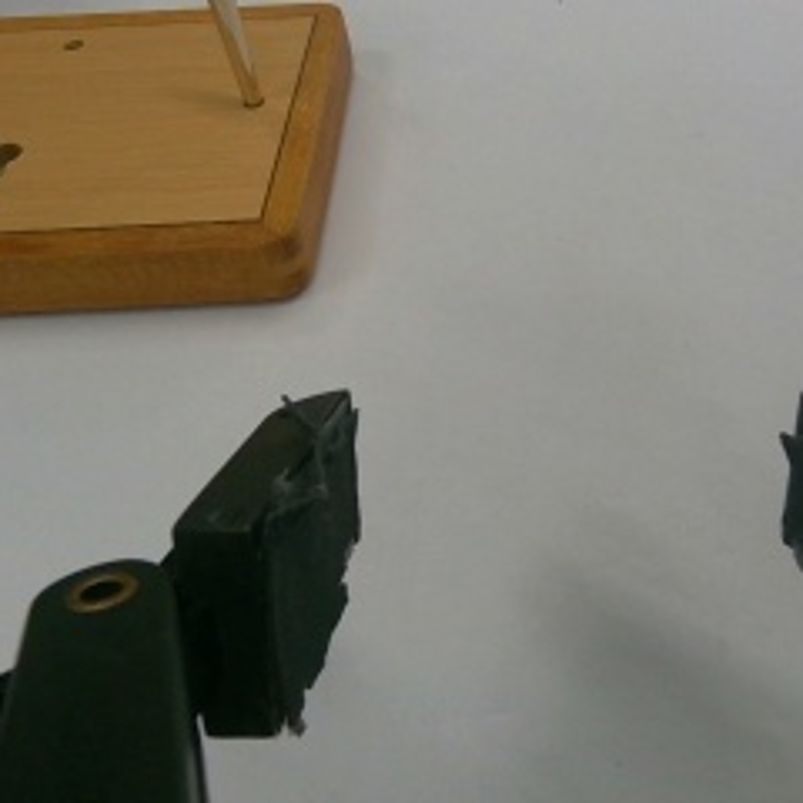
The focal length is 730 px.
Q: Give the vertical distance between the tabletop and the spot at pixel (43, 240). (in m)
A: 0.022 meters
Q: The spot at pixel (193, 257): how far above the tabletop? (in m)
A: 0.019 meters
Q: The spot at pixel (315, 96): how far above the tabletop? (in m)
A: 0.022 meters
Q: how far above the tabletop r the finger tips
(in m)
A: 0.043 meters
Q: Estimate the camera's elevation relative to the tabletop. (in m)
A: 0.138 meters
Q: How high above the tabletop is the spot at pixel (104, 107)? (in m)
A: 0.023 meters
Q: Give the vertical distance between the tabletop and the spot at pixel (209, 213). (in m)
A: 0.022 meters
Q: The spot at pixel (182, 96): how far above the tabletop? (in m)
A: 0.023 meters
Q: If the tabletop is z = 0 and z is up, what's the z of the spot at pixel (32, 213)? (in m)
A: 0.023 meters
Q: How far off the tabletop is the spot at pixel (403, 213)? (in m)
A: 0.000 meters
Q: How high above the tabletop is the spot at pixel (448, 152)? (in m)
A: 0.000 meters
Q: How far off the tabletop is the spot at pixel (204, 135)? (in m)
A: 0.023 meters
